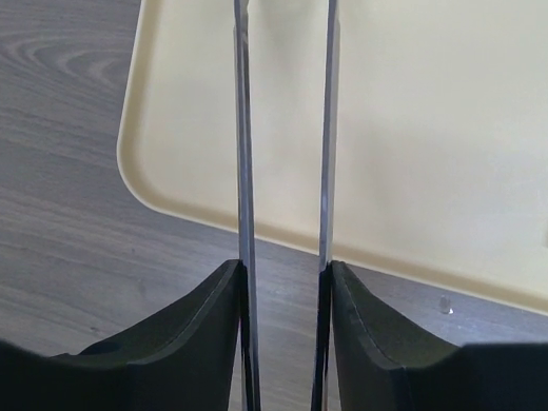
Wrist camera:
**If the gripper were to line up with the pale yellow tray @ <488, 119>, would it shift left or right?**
right

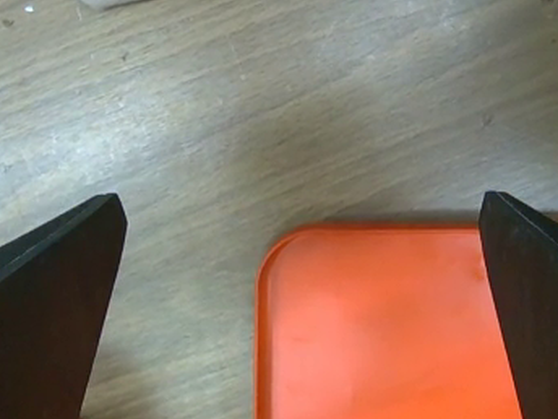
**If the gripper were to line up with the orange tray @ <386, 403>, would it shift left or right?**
right

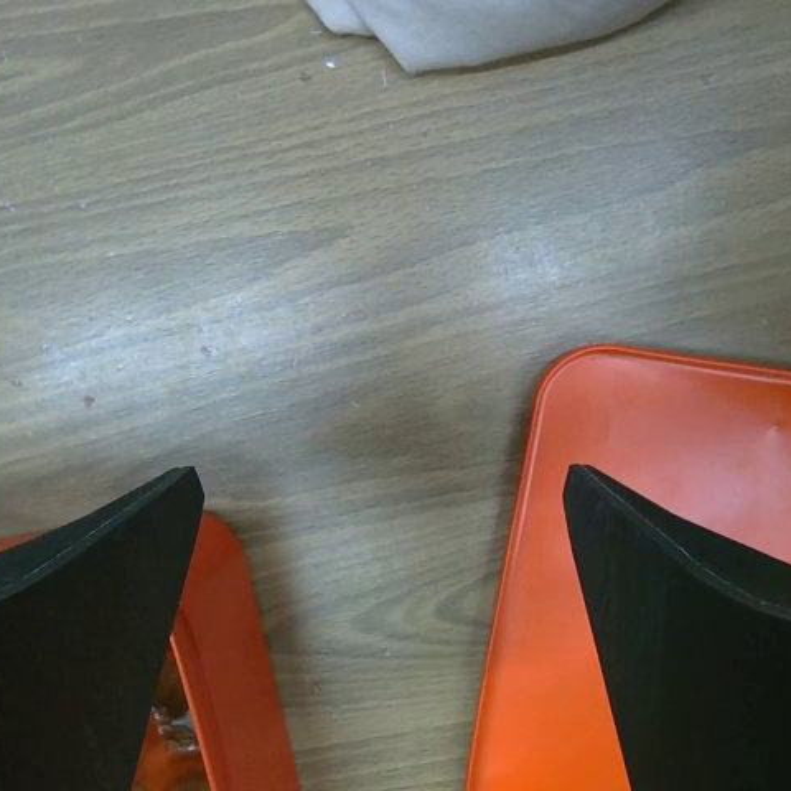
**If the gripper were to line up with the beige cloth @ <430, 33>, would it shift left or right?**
right

